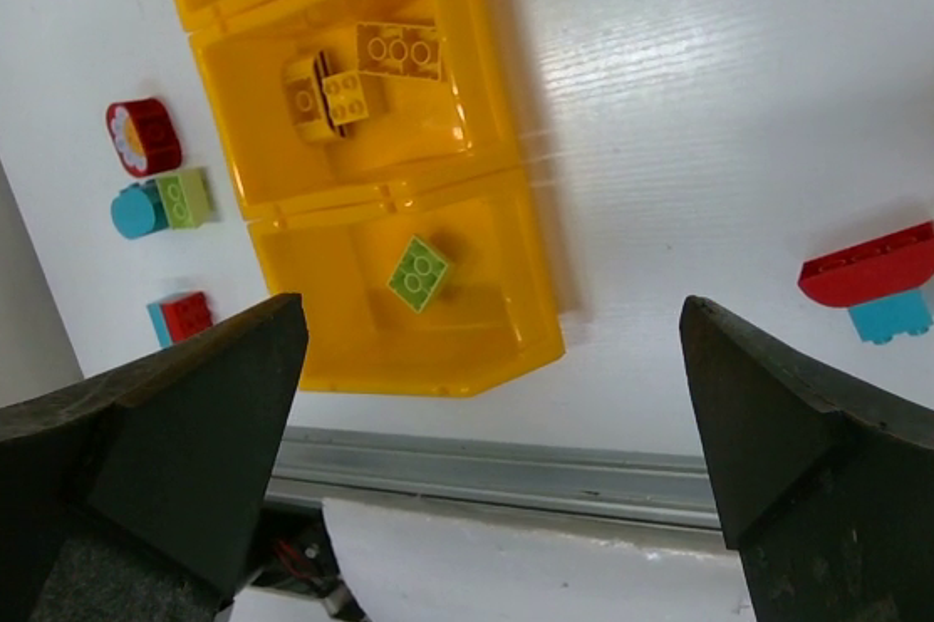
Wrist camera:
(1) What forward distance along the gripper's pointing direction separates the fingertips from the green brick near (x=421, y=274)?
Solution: That'd be 17.8 cm.
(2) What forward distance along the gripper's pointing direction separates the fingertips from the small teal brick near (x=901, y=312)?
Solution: That'd be 8.5 cm.
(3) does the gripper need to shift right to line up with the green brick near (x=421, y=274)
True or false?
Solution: False
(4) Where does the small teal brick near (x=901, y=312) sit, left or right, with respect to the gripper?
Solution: Right, no doubt.
